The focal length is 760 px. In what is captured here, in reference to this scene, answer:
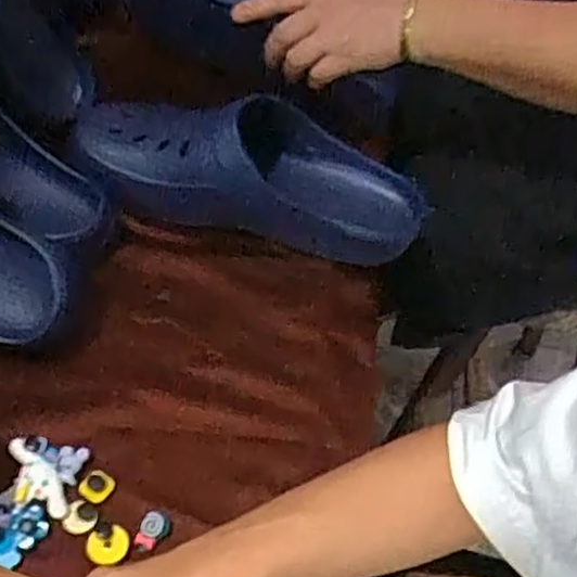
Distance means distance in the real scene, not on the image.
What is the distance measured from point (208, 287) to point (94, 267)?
0.299ft

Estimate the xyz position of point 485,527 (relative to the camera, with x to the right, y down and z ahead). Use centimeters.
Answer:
(9.9, 12.0, 38.4)

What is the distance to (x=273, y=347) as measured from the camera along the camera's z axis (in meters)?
0.564

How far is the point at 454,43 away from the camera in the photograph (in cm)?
63.3

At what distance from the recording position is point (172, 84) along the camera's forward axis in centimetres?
82.8

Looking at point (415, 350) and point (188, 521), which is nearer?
point (188, 521)

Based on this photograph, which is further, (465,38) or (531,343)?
(531,343)

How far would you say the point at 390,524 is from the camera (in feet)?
1.242

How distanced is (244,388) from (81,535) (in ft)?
0.498

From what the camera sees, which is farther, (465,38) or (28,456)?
(465,38)

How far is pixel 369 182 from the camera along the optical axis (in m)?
0.654

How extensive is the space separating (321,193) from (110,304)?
19.5 cm

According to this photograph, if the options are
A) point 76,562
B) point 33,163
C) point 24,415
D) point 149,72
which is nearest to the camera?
point 76,562

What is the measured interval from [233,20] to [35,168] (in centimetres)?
22.2

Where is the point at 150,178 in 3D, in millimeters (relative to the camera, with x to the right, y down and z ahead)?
(-113, -90, 621)

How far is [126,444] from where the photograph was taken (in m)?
0.507

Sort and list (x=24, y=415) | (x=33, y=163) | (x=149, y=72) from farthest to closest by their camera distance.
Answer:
(x=149, y=72) > (x=33, y=163) > (x=24, y=415)

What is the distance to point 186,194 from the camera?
61.7 cm

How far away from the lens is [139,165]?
0.619m

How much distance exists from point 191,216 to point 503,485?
34.9 centimetres

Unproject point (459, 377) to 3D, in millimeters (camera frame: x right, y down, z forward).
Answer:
(193, 102, 873)

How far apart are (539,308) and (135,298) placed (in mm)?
429

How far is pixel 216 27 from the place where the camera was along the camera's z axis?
2.311ft
